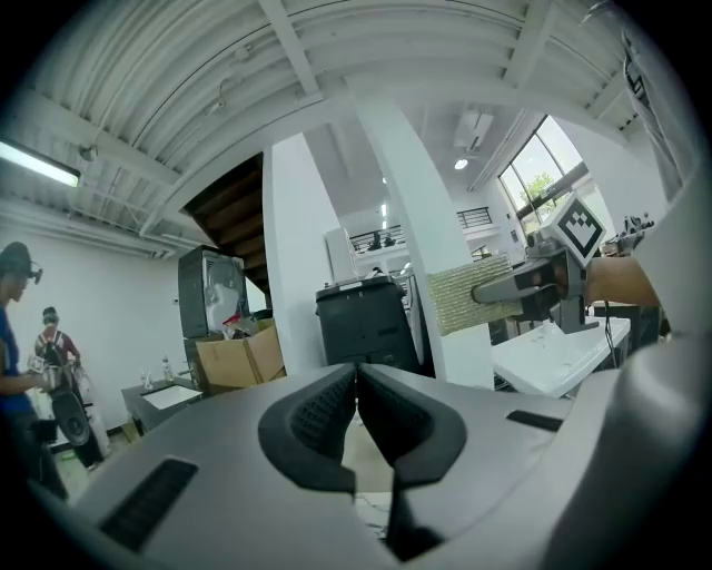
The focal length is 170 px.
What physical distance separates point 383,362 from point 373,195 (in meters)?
5.96

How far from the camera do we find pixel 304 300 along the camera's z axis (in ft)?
4.21

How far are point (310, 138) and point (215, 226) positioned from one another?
3448mm

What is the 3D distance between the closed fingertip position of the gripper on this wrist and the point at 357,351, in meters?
0.97

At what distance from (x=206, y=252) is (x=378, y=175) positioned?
5488 mm

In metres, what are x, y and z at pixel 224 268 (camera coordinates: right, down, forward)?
(-1.446, -0.140, 1.557)

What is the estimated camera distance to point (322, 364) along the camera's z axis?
1.25 metres

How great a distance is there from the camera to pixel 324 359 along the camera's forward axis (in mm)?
1313

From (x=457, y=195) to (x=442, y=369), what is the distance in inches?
305.89

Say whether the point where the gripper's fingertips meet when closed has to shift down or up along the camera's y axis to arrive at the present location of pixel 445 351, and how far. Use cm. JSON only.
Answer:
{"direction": "down", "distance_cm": 24.4}

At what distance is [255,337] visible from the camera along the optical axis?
82.2cm

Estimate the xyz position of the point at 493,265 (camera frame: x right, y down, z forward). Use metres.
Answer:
(0.189, -0.022, 0.196)

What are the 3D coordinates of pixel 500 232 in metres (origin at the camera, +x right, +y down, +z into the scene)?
(5.848, -2.029, 5.531)

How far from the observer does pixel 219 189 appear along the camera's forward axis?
5.172 ft

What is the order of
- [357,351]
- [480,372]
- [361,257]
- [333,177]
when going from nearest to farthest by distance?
[480,372] < [357,351] < [333,177] < [361,257]

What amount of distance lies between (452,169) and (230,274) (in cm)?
772.5

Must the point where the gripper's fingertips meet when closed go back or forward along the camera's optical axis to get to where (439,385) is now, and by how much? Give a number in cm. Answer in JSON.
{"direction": "back", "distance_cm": 4.1}

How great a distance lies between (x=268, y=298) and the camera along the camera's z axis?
10.090 feet

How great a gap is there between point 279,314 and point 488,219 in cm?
817.4

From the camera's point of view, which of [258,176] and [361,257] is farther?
[361,257]

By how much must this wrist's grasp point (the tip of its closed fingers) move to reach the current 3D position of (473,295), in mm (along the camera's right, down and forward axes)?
(153, -34, 96)

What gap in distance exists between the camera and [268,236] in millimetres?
1098

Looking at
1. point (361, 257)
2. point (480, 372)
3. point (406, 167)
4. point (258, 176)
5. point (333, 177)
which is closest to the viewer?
point (480, 372)

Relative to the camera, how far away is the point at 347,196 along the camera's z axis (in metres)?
5.66

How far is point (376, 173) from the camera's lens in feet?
16.50

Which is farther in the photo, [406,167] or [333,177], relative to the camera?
[333,177]

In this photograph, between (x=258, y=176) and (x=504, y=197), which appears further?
(x=504, y=197)
